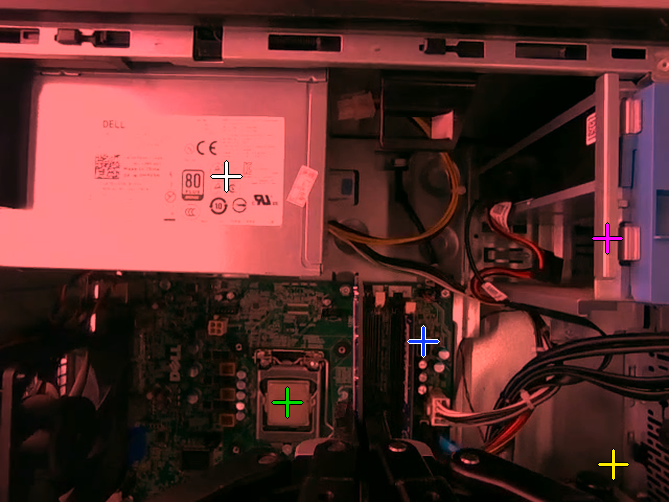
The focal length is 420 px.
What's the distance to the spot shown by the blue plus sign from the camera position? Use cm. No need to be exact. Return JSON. {"estimate_cm": 30}
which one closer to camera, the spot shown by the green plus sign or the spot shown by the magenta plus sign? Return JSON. {"estimate": "spot shown by the magenta plus sign"}
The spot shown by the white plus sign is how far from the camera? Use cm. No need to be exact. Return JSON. {"estimate_cm": 16}
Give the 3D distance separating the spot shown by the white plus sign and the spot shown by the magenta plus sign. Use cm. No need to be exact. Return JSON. {"estimate_cm": 15}
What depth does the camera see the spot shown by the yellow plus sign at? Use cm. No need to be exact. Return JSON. {"estimate_cm": 32}
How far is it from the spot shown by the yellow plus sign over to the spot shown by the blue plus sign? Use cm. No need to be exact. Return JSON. {"estimate_cm": 18}
